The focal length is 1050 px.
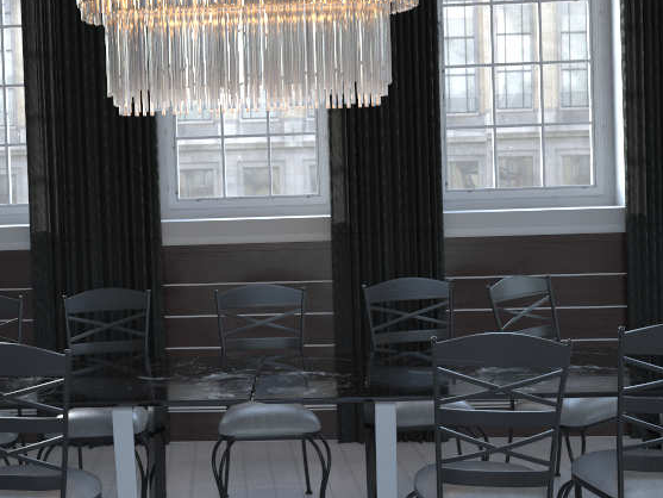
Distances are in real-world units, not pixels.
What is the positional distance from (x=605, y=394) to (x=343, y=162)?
2.43 m

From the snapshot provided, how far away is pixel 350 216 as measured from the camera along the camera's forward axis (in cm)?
566

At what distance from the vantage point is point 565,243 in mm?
5720

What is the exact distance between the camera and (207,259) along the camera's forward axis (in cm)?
572

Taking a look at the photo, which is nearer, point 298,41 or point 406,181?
point 298,41

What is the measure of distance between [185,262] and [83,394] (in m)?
2.14

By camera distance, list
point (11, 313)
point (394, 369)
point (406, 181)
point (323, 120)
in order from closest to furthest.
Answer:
point (394, 369) → point (11, 313) → point (406, 181) → point (323, 120)

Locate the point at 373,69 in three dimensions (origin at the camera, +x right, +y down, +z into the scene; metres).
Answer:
(0.15, -0.65, 3.80)

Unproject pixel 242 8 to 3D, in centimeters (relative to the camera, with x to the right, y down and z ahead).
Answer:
(-32, -86, 372)

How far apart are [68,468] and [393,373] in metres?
1.21

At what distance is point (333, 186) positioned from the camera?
18.4ft

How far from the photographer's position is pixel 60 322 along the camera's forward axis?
5649mm

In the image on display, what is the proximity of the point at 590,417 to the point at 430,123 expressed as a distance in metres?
1.86

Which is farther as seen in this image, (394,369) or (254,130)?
(254,130)

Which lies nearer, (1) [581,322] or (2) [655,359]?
(2) [655,359]

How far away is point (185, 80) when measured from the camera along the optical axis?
3.72 m

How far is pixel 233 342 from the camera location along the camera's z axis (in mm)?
4696

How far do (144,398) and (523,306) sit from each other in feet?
9.02

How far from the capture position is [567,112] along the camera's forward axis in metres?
6.03

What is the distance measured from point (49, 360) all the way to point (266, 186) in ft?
9.88

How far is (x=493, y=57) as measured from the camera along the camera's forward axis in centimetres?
599

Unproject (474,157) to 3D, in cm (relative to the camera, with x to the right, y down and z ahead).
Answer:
(80, -52, 605)

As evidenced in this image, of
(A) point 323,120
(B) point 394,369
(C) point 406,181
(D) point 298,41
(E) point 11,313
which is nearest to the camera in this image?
(D) point 298,41
